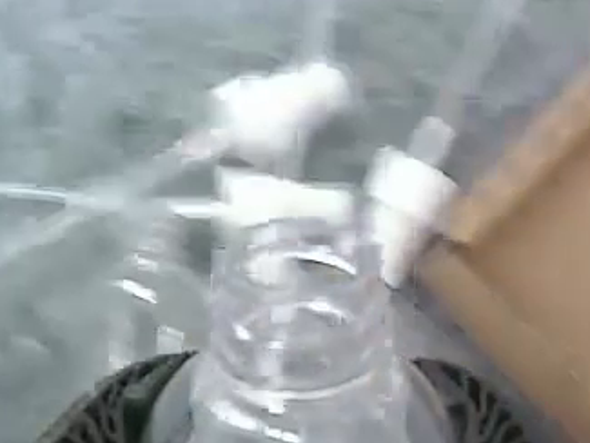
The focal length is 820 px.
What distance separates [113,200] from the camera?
29.7 centimetres

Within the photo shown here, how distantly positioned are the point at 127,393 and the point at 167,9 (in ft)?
0.736

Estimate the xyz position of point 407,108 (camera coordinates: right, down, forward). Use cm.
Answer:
(4.4, -4.4, 31.6)

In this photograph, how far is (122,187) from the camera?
0.298 meters

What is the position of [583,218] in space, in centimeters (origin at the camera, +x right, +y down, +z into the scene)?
(11.5, -0.1, 32.1)

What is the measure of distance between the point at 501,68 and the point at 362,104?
61mm

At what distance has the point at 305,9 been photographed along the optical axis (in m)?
0.319

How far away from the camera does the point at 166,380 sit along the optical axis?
121 mm

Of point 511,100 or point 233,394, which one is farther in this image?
point 511,100

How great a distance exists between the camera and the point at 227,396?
11.2 cm

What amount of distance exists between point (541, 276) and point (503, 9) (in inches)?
4.35

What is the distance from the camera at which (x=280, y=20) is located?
12.45 inches

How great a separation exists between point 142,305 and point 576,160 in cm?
17.9

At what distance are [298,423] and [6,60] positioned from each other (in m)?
0.237

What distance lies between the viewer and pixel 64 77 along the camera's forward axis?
1.003 ft

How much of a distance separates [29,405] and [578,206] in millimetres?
217

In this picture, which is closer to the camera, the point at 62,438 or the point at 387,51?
the point at 62,438

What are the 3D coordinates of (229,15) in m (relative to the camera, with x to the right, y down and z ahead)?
(-0.025, -0.078, 0.315)

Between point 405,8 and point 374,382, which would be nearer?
point 374,382

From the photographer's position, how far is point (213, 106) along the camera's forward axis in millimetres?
307

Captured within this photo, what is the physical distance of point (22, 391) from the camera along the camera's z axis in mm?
281
